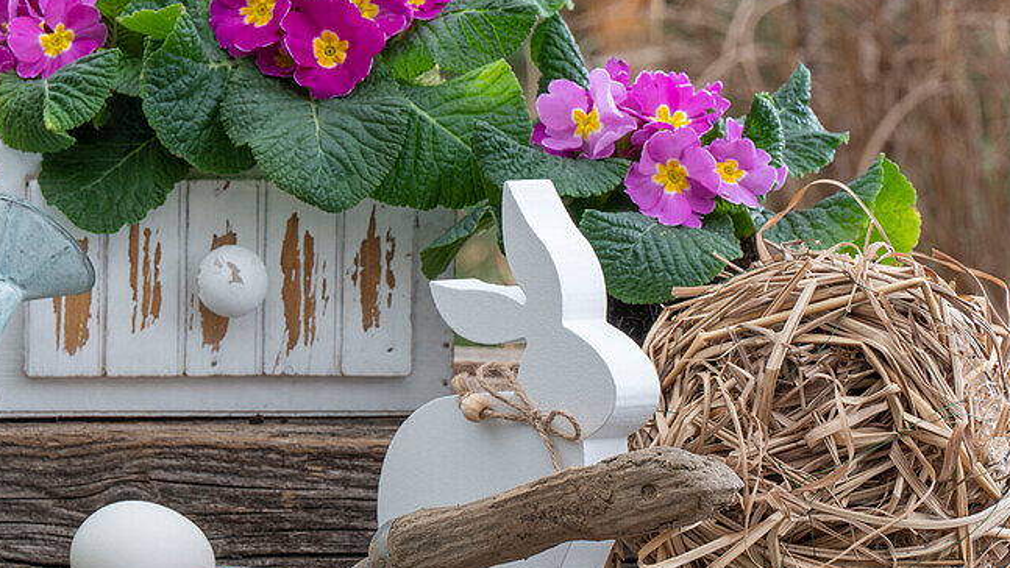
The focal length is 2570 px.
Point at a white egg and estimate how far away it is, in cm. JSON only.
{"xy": [139, 554], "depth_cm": 109.8}
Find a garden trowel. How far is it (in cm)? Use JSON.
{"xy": [437, 550], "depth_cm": 100.2}
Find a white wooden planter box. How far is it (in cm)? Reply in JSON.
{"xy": [202, 355], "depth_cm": 121.1}
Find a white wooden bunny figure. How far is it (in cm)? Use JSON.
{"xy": [512, 448], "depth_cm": 106.8}
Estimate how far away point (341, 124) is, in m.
1.148
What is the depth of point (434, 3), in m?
1.179
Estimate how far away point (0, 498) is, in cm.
118.4
